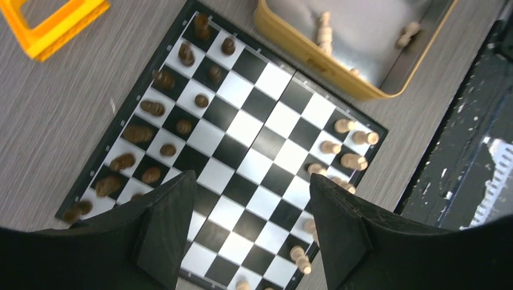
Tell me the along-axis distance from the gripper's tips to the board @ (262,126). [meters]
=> Approx. 0.130 m.
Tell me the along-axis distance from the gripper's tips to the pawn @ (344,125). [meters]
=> Approx. 0.127 m.
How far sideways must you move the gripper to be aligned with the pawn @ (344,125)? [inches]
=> 4.1 in right, roughly.
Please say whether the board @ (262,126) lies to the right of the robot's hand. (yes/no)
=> yes
